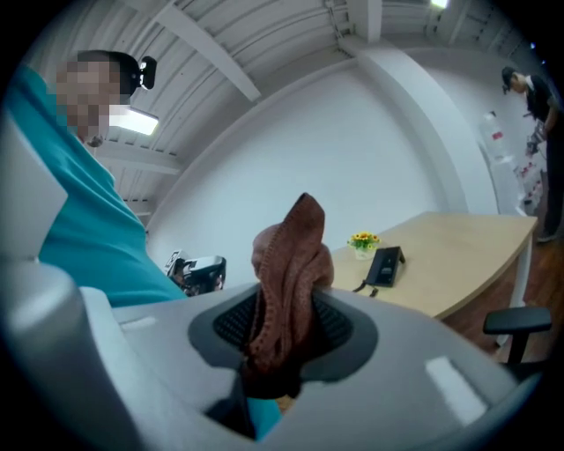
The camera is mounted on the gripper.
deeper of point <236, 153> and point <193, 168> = Point <193, 168>.
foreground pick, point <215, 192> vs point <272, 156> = Point <272, 156>.
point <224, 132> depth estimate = 141 cm.
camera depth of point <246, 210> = 148 cm.
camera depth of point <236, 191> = 151 cm.
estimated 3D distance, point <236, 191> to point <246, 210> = 27 cm.
